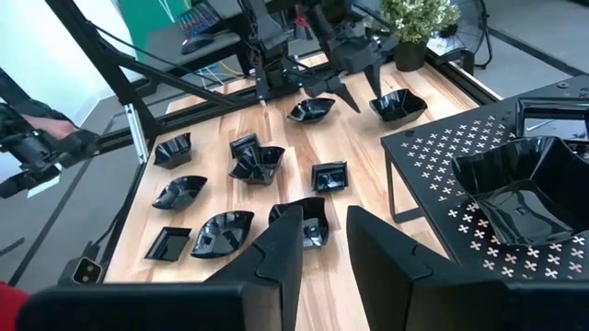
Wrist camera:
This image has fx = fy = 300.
which is deeper the surface at column 145, row 211 or the surface at column 225, row 43
Reply in plain English. The surface at column 225, row 43, by depth.
How far back from the lens is the surface at column 125, row 22? I need it in m. A rough figure will do. Reply in plain English. 3.18 m from the camera.
Given 0.6 m, is the surface at column 441, row 242 nearer the camera than that? Reply YES or NO. YES
Which is nearest the camera out of the surface at column 259, row 257 and the surface at column 105, row 174? Reply in plain English. Going with the surface at column 259, row 257.
Is the surface at column 506, row 89 less than 4.6 m from the camera? Reply YES or NO. YES
Please determine how far apart the surface at column 506, row 89 and the surface at column 441, row 242 are. I need it in m. A rough figure will do. Reply in plain English. Around 2.08 m, point to point.
Report the point-to-point distance between the surface at column 105, row 174 and the surface at column 259, row 257. I need it in m. A rough figure will do. Reply in plain English. Approximately 2.74 m.
